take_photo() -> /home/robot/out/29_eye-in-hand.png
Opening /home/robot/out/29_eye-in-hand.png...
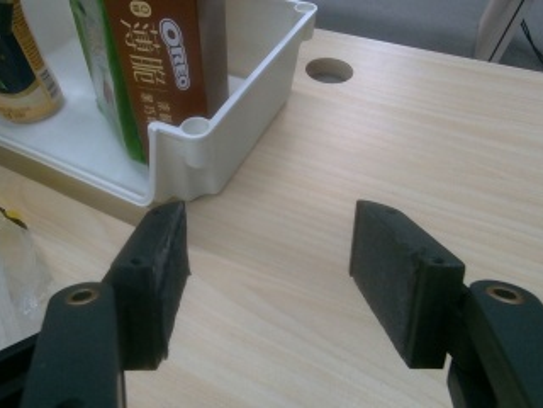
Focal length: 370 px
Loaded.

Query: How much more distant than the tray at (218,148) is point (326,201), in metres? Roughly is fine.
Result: Point (326,201) is farther by 0.05 m.
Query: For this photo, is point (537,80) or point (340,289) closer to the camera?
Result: Looks like point (340,289).
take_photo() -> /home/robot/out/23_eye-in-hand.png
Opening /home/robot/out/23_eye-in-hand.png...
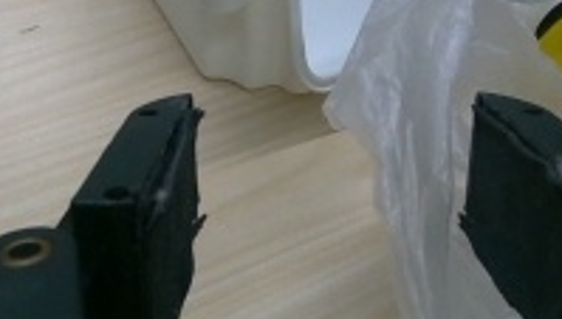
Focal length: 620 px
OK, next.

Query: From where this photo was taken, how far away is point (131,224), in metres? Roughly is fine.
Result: Point (131,224) sits about 0.07 m away.
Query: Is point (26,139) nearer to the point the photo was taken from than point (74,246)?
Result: Nope.
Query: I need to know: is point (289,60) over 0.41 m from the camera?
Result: Nope.
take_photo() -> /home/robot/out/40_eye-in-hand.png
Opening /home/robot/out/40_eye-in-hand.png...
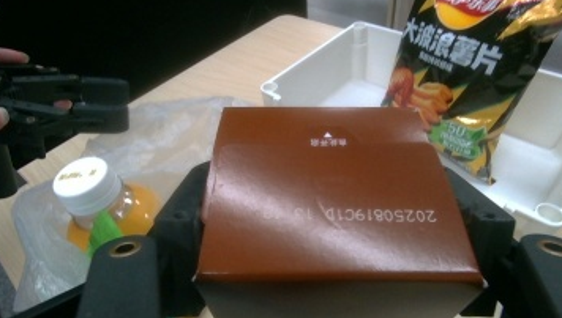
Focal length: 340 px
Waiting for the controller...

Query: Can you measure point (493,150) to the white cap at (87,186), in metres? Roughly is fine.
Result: Estimated: 0.36 m.
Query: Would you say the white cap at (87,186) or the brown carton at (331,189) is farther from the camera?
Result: I think the white cap.
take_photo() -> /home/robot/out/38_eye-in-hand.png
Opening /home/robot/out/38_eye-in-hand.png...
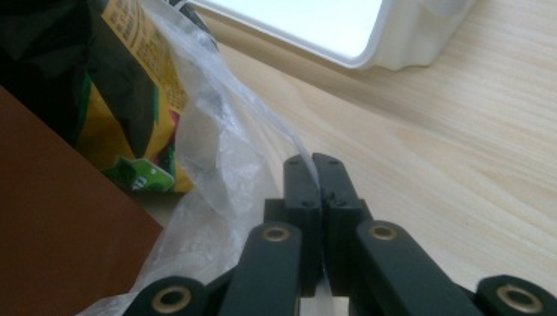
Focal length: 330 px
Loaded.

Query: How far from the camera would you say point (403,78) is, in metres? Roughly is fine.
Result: About 0.21 m.
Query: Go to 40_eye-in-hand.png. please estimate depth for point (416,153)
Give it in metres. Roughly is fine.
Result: Roughly 0.08 m.
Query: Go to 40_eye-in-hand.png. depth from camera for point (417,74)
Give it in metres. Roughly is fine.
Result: Looks like 0.35 m.
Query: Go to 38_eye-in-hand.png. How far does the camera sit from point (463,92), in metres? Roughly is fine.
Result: The camera is 0.20 m from point (463,92).
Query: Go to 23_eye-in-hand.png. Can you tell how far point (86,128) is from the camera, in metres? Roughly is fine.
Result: 0.26 m, roughly.
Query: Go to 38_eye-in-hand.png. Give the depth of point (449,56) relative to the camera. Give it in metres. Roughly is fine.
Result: Roughly 0.22 m.
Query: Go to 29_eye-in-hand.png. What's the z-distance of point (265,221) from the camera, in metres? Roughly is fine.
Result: That's 0.27 m.
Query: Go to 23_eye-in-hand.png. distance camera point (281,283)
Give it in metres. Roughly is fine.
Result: Depth: 0.22 m.
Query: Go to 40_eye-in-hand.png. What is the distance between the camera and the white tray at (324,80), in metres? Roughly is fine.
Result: The depth is 0.45 m.
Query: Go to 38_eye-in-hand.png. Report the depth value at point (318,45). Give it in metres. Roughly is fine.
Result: 0.20 m.
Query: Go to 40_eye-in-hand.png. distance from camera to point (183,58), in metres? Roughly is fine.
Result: 1.41 m.
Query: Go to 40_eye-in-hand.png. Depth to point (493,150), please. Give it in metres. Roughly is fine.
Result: 0.34 m.
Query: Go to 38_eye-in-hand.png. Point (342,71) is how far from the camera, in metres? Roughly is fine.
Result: Its depth is about 0.22 m.
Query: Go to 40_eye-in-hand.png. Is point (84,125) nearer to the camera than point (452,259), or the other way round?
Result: Pretty sure it's point (452,259).
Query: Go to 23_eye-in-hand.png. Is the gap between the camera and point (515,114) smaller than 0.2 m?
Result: Yep.
